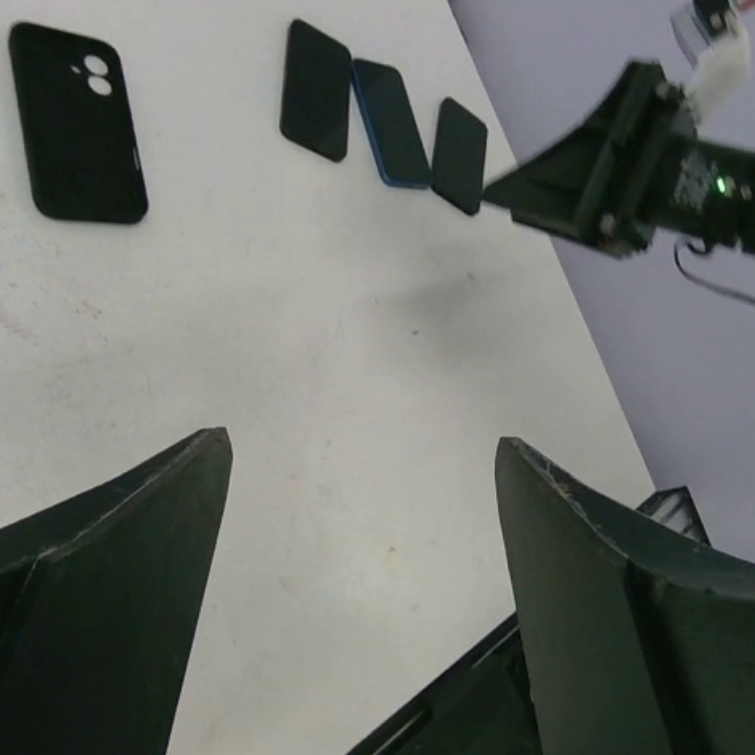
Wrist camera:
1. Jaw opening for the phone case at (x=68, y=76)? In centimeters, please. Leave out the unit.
8
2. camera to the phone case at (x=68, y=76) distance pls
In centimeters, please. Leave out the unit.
45
